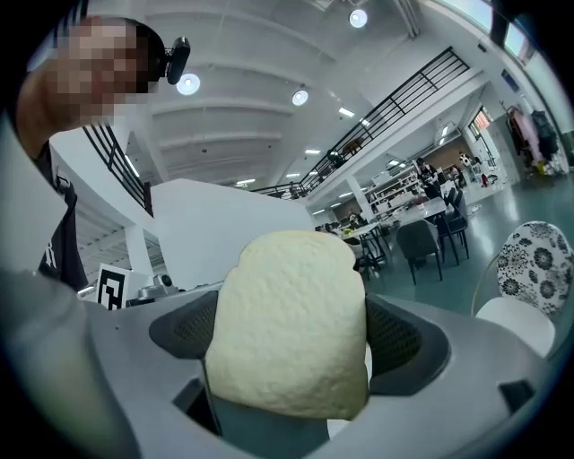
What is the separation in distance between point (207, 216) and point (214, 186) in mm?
799

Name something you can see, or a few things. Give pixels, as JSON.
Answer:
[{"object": "patterned chair", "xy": [533, 261]}, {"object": "slice", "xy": [292, 323]}]

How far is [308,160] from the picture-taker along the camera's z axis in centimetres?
791.7

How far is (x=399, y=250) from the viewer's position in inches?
91.56

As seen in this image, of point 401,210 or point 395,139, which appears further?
point 401,210

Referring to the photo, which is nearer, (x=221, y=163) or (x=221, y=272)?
(x=221, y=272)

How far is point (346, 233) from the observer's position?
254.5 centimetres

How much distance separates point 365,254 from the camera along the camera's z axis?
2037mm

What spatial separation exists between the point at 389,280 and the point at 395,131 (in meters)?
3.866

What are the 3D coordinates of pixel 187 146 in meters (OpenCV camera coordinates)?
(-4.001, -3.293, 4.212)

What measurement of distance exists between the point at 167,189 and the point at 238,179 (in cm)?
570.0

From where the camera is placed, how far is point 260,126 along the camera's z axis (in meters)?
5.108

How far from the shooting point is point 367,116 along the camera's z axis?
3168 mm

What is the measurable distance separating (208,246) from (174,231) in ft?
2.759

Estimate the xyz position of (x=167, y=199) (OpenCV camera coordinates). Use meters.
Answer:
(-2.773, -0.671, 2.480)

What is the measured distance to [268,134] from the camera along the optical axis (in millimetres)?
5639

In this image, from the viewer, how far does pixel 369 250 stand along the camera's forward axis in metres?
2.050

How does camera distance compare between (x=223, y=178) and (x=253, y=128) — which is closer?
(x=253, y=128)
